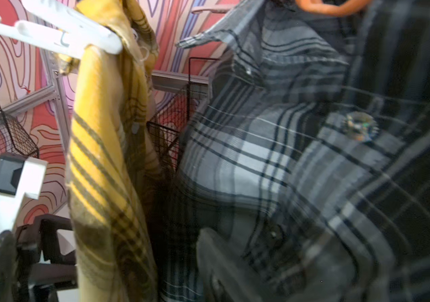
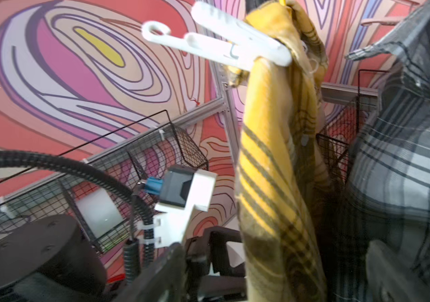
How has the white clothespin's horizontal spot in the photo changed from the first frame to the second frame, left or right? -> right
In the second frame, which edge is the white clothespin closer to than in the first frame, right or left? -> right
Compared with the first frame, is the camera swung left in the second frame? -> yes
